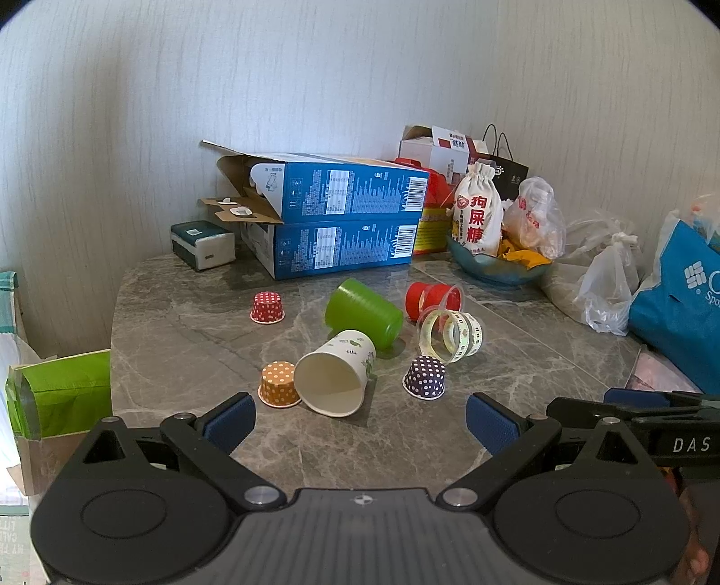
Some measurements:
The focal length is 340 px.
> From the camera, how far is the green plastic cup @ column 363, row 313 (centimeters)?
41.3 centimeters.
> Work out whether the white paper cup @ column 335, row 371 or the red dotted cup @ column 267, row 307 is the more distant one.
The red dotted cup.
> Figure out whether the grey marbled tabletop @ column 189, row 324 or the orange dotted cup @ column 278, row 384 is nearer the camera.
The orange dotted cup.
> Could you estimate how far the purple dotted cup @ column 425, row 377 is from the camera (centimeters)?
35.8 centimeters.
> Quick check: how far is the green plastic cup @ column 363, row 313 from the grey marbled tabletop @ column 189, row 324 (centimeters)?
24.9 centimeters.
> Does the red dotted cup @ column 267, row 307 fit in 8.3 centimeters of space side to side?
Yes.
